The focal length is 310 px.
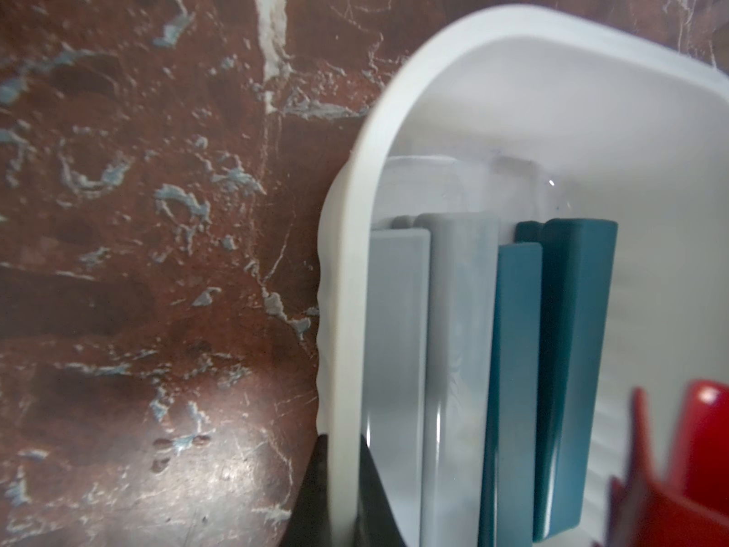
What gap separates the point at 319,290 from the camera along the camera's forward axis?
122mm

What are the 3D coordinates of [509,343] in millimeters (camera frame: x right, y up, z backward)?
(54, -25, -121)

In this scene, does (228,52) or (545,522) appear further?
(545,522)

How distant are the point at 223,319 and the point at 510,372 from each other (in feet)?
0.36

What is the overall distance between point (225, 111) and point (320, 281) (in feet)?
0.22

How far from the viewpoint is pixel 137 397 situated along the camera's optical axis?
97mm

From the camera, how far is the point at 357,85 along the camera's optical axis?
0.401 ft

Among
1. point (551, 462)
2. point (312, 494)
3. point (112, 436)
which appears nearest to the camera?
point (312, 494)

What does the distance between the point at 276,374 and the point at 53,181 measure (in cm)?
9.2

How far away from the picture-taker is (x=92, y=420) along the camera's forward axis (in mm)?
92

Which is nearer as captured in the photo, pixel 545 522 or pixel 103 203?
pixel 103 203

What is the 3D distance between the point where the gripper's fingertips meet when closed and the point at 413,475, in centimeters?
3.0

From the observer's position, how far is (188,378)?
0.10 m

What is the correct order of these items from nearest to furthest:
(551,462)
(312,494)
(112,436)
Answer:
(312,494)
(112,436)
(551,462)

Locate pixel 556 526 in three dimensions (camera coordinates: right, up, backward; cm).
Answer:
(8.5, -10.6, -14.5)

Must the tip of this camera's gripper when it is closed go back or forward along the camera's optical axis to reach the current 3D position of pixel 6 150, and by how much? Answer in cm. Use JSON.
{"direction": "back", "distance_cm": 1.9}

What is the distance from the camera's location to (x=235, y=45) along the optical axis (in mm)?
100

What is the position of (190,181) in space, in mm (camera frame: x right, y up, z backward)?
(-59, 29, -98)

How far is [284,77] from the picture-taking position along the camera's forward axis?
0.11 meters

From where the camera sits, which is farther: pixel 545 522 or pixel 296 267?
pixel 545 522

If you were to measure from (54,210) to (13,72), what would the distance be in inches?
1.39

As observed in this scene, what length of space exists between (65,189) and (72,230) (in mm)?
11

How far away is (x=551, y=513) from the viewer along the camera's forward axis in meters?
0.14

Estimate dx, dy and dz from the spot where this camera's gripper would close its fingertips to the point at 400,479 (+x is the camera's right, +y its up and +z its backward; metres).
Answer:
(0.020, -0.014, -0.009)

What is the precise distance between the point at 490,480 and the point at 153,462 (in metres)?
0.13

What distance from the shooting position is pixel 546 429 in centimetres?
14.1

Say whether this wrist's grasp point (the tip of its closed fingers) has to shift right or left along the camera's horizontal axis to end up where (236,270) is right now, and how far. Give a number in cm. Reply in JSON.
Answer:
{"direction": "left", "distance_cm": 3.8}
